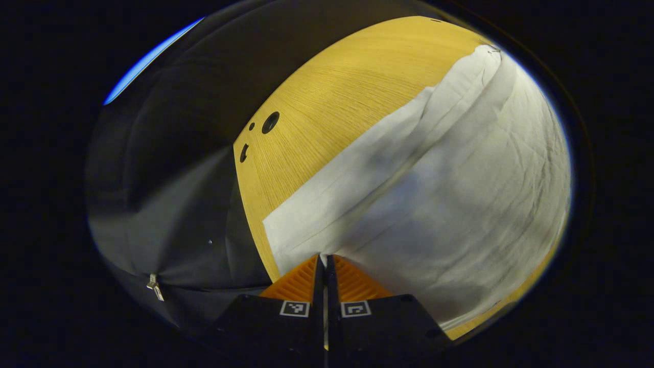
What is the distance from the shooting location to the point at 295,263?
0.527 feet

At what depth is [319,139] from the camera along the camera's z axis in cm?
19.5

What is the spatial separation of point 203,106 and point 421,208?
459mm

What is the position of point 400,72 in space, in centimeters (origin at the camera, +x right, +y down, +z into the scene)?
(9.3, -16.4, 14.3)

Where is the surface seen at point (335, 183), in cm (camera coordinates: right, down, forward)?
(0.8, -0.3, 16.1)

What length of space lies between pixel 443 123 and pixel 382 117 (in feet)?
0.21

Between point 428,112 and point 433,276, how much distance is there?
0.503ft

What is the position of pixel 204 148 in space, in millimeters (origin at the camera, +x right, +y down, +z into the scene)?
(-342, -121, 351)

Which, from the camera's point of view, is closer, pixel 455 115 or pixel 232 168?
pixel 455 115

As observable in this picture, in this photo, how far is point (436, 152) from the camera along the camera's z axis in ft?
0.34

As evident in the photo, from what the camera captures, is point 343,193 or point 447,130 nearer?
point 447,130

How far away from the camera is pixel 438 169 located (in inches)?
4.02

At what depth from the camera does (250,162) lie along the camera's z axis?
30.0 cm

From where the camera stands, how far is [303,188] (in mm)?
186

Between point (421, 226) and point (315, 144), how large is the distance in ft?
0.51

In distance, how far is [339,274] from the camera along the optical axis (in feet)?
0.34

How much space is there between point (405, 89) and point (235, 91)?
0.37m

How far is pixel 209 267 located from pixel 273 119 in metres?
0.48

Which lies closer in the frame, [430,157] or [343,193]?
[430,157]

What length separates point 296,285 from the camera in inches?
3.45

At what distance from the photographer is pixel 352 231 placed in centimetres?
13.4

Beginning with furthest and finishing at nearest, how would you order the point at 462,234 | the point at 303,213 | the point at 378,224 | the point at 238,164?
the point at 238,164 > the point at 303,213 > the point at 378,224 > the point at 462,234

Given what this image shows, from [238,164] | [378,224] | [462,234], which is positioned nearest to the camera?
[462,234]
